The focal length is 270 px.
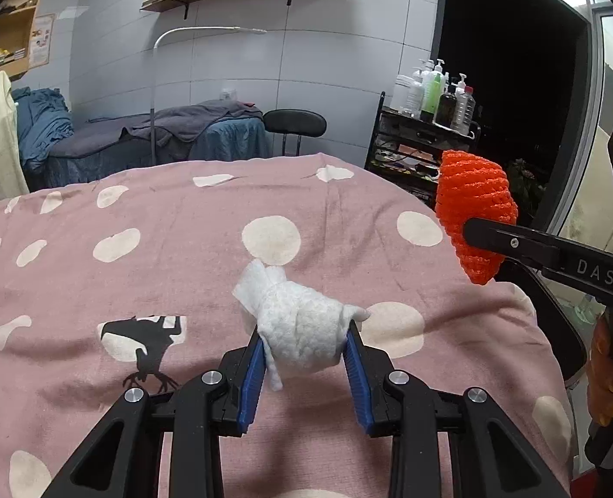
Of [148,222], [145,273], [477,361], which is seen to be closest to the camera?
[477,361]

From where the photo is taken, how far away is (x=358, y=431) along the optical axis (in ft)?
0.403

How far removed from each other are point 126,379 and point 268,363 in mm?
101

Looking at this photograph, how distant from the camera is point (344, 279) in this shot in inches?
11.71

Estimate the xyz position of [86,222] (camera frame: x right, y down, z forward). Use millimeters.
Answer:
(-348, -47, 314)

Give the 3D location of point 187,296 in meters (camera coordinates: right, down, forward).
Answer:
(-0.103, 0.040, 0.212)

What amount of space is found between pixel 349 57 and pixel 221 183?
44.58 inches

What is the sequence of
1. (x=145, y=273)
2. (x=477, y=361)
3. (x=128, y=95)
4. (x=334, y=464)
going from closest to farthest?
(x=334, y=464)
(x=477, y=361)
(x=145, y=273)
(x=128, y=95)

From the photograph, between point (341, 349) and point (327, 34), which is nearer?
point (341, 349)

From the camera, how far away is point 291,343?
0.105m

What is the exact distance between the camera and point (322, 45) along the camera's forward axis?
3.448 feet

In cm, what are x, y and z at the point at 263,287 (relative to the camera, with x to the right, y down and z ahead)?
(-2.1, 1.8, 12.7)

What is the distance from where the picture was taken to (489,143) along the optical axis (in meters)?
2.104

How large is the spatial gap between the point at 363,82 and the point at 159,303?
1323mm

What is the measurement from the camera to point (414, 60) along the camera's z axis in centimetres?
96.9

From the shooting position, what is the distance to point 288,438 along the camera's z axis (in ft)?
0.394

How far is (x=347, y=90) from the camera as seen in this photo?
1.153 m

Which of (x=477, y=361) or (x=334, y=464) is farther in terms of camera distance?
(x=477, y=361)

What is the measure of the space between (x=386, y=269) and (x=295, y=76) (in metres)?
1.281

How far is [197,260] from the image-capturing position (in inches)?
9.97

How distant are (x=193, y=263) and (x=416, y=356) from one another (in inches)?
8.71

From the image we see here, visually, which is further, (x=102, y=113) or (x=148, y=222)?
(x=102, y=113)

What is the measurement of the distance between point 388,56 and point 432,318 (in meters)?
1.304
